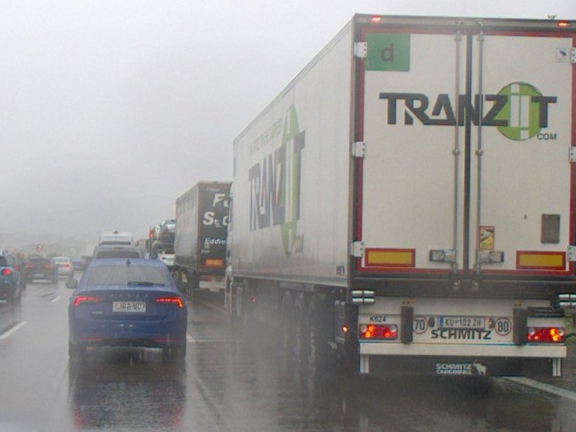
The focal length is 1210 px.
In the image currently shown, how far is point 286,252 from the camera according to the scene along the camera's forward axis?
13429mm

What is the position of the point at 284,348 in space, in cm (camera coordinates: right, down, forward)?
(-4, 138, 1330)

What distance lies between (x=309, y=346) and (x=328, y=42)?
3.18 metres

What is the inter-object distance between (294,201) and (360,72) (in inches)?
59.7

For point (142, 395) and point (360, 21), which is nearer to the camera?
point (360, 21)

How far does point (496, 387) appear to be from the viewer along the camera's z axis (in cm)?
2975

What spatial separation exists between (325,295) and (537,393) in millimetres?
17766

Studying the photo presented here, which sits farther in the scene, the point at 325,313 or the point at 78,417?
the point at 78,417

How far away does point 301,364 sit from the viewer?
44.0ft

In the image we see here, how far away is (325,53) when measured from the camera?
13.4 meters

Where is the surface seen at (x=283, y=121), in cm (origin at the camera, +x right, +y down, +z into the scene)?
(-5, -99, 1341)

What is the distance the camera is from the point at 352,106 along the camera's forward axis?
13.4 meters

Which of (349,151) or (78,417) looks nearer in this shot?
(349,151)

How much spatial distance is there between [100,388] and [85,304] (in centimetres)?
114

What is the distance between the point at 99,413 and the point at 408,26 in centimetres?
684

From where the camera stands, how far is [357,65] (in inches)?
529

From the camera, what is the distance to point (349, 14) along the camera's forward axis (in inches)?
528

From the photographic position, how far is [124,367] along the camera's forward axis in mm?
16836

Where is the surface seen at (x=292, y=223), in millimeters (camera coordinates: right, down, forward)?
(42, 87, 13369)

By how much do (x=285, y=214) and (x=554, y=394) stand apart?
59.7ft

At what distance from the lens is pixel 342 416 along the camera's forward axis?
1327cm
